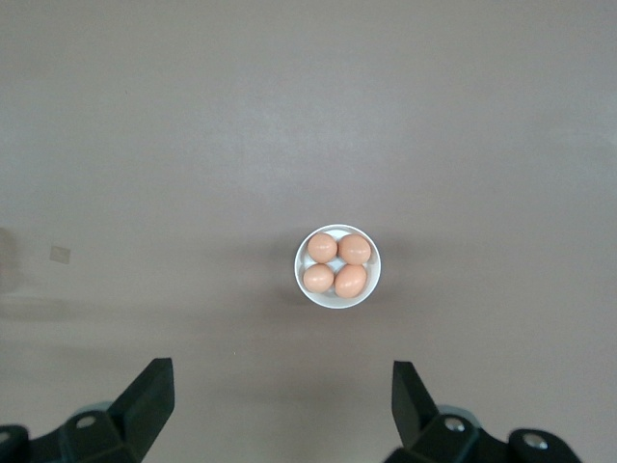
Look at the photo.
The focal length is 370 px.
[request] Claim one: the white bowl near (329, 299) is bigger than the brown egg near (350, 282). Claim two: the brown egg near (350, 282) is bigger than the white bowl near (329, 299). Which claim is true, claim one or claim two?
[reply] Claim one.
[request] Scanned at equal distance, which of the white bowl near (329, 299) or the topmost egg near (322, 248) would fill more pixels of a time-of-flight sensor's image?
[reply] The white bowl.
